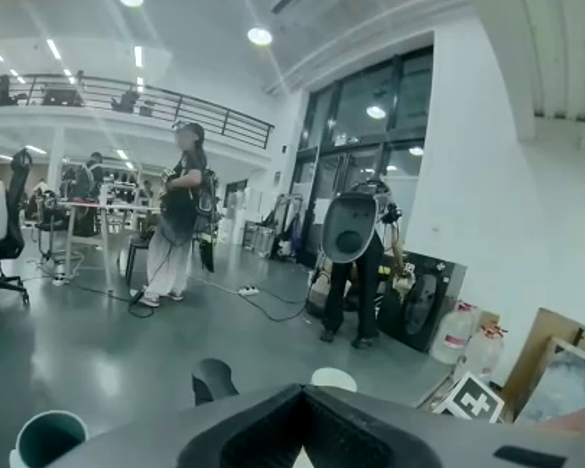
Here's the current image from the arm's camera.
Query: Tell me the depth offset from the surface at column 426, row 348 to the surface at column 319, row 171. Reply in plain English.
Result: 10.2ft, approximately.
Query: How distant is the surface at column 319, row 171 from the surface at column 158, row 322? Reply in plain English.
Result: approx 13.7ft
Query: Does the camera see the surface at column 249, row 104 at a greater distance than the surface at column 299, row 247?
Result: yes
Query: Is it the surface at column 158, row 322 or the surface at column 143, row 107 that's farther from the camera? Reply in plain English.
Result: It would be the surface at column 143, row 107.
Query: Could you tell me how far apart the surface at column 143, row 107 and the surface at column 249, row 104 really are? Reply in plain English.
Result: Estimated: 8.7ft.
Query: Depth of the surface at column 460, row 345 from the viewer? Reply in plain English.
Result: That's 4.6ft.
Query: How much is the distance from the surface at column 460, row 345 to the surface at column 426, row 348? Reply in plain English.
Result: About 1.0ft apart.
